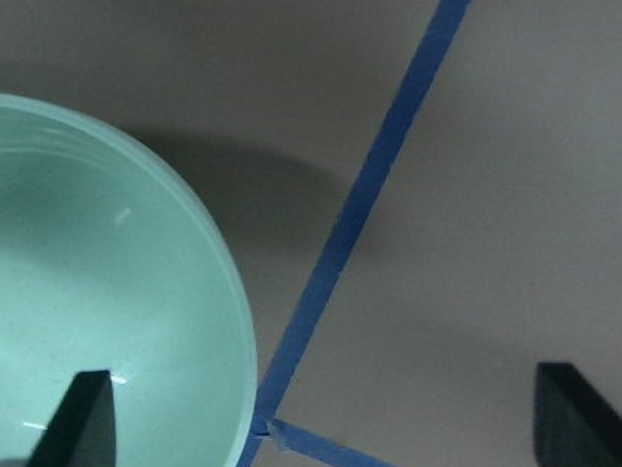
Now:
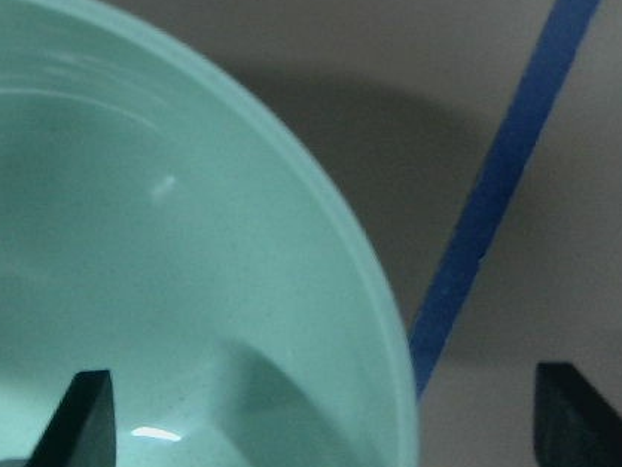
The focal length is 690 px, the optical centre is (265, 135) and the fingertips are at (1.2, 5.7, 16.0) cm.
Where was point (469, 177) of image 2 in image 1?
[333, 216]
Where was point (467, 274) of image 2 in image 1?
[330, 282]
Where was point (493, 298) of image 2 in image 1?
[347, 299]
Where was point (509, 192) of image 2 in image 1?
[359, 227]
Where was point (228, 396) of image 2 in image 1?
[159, 359]
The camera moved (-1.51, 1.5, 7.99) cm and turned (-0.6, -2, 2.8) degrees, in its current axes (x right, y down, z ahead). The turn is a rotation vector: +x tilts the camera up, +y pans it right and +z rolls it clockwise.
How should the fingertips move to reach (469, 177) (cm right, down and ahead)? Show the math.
Same point in image 1: (333, 216)
Lens distortion: small
With the camera's turn undone = (333, 216) rotated by (0.6, 2, -2.8) degrees = (361, 205)
Parallax in x = 361 - 469 = -108 px
Pixels from centre = 361 - 265 = 96 px
Depth = (focal length · move right - pixels from centre · move ahead) / parallax = (690 · (-1.51) - 96 · 7.99) / (-108) = (-1041.9 - 767.04) / (-108) = -1808.94 / (-108) = 16.7 cm
Right of the camera = (x - centre x) · depth / focal length = (469 - 265) · 16.7 / 690 = 4.9 cm
Down from the camera = (y - centre y) · depth / focal length = (177 - 135) · 16.7 / 690 = 1.0 cm
From the fingertips = (right, down, depth) - fingertips = (4.9, 1.0, 16.7) - (1.2, 5.7, 16.0) = (3.7, -4.7, 0.7) cm
Between the fingers? no
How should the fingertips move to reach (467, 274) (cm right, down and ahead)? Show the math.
Same point in image 1: (330, 282)
Lens distortion: small
With the camera's turn undone = (330, 282) rotated by (0.6, 2, -2.8) degrees = (361, 271)
Parallax in x = 361 - 467 = -106 px
Pixels from centre = 361 - 265 = 96 px
Depth = (focal length · move right - pixels from centre · move ahead) / parallax = (690 · (-1.51) - 96 · 7.99) / (-106) = (-1041.9 - 767.04) / (-106) = -1808.94 / (-106) = 17.1 cm
Right of the camera = (x - centre x) · depth / focal length = (467 - 265) · 17.1 / 690 = 5.0 cm
Down from the camera = (y - centre y) · depth / focal length = (274 - 135) · 17.1 / 690 = 3.4 cm
From the fingertips = (right, down, depth) - fingertips = (5.0, 3.4, 17.1) - (1.2, 5.7, 16.0) = (3.8, -2.3, 1.1) cm
Between the fingers? no
